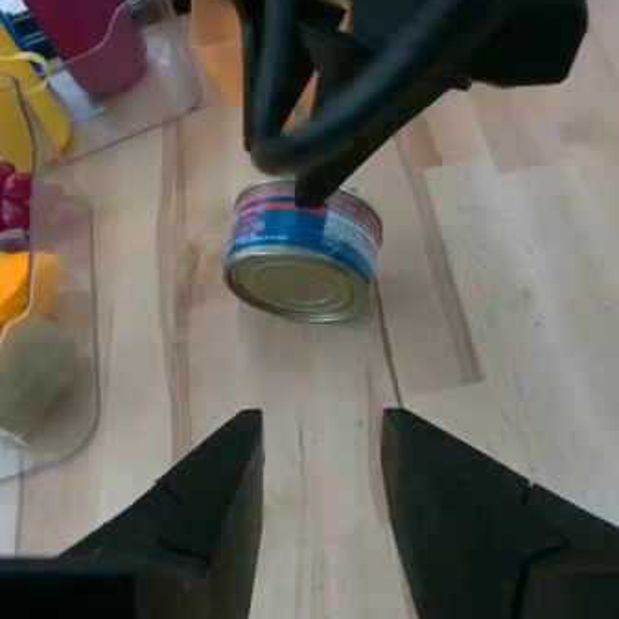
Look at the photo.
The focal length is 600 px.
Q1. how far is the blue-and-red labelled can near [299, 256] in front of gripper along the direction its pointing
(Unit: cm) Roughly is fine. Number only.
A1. 19

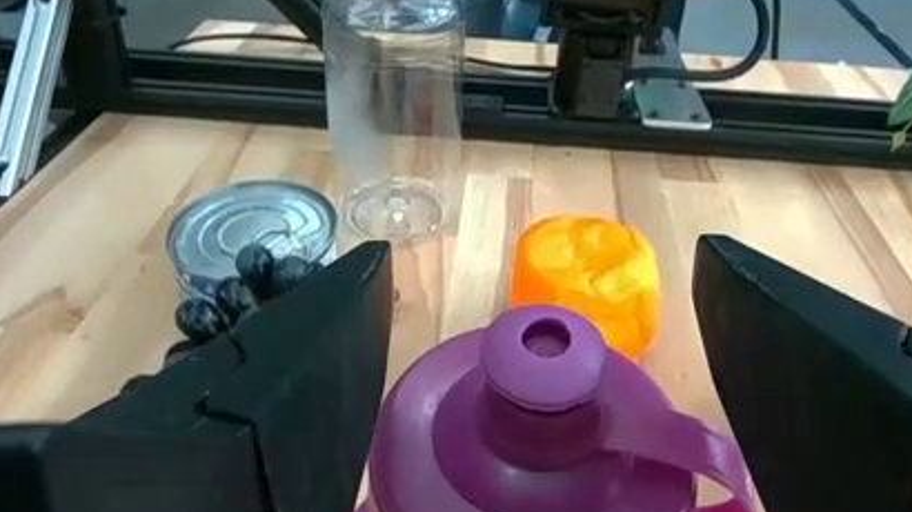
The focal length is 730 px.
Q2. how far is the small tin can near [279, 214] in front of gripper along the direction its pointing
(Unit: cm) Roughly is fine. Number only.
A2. 25

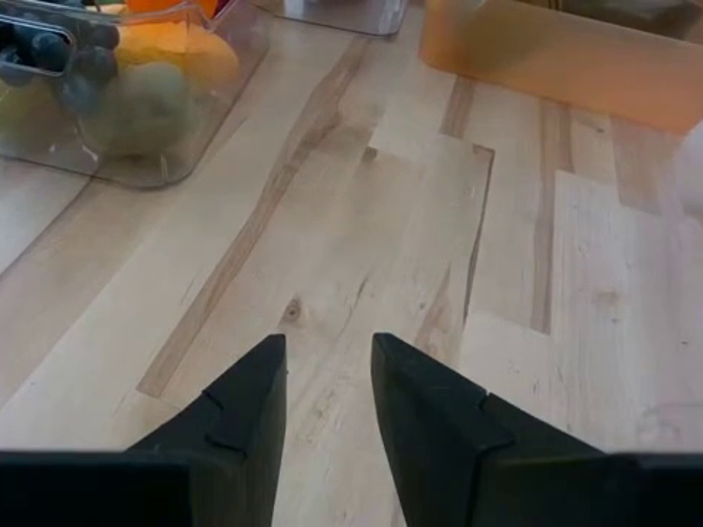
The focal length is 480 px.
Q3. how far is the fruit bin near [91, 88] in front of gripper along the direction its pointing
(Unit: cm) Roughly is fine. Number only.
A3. 16

